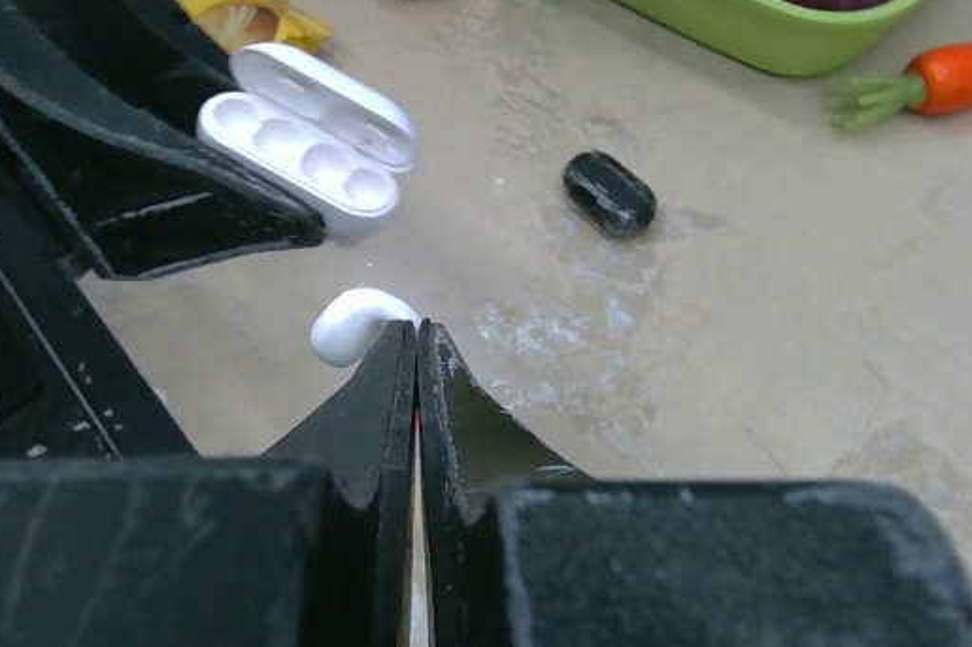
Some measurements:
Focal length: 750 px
open gripper how much for the white oval charging case, in cm? Format: JSON
Answer: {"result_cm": 3.9}
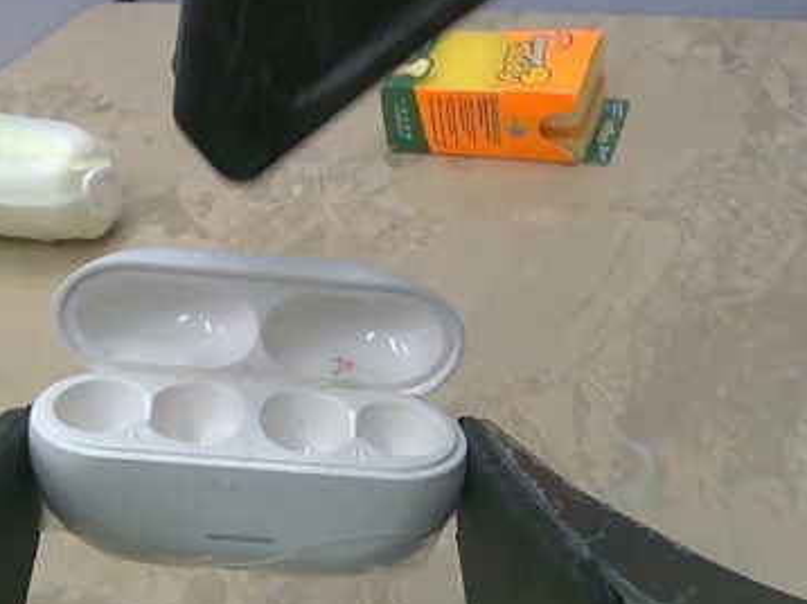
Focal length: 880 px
open gripper how much for the charging case, in cm? Format: JSON
Answer: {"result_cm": 6.3}
